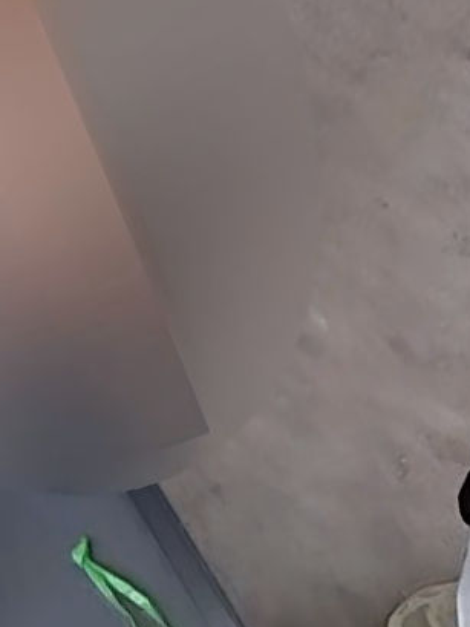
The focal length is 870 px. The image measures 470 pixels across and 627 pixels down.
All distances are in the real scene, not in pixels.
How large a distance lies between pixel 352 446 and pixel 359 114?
617 mm

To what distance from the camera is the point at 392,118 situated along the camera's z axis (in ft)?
5.32

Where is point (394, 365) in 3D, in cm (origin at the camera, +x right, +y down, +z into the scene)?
(27.1, 9.0, 146.1)

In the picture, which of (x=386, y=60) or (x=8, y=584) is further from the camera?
(x=386, y=60)

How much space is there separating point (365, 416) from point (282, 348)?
0.581 feet

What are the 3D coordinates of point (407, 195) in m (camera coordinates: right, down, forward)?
(0.311, -0.208, 1.572)

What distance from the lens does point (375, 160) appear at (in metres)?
1.58

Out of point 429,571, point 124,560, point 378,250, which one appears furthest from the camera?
point 378,250

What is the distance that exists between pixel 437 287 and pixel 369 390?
22.6 cm

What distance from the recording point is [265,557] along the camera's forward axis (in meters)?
1.31

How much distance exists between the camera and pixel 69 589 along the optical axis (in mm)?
523

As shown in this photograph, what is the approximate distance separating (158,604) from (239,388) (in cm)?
95.0

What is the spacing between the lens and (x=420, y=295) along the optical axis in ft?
4.94

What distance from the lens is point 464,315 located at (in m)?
1.49

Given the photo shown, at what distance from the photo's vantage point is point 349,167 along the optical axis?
1.58m

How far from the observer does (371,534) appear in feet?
4.36

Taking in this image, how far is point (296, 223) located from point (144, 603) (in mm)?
1109

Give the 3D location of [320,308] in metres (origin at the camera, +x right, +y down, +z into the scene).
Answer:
(0.146, -0.006, 1.475)

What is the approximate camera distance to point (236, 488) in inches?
53.43

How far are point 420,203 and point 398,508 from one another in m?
0.56

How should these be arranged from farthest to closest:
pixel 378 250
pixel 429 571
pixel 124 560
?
pixel 378 250, pixel 429 571, pixel 124 560
